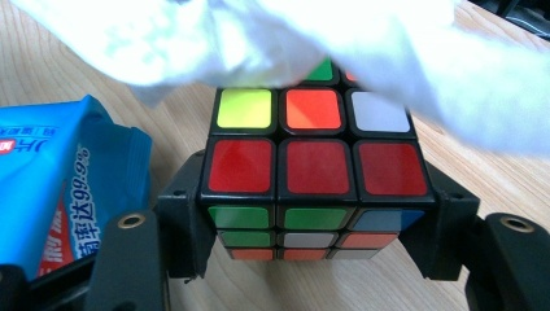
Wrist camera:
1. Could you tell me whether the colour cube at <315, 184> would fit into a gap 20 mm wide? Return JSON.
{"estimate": false}
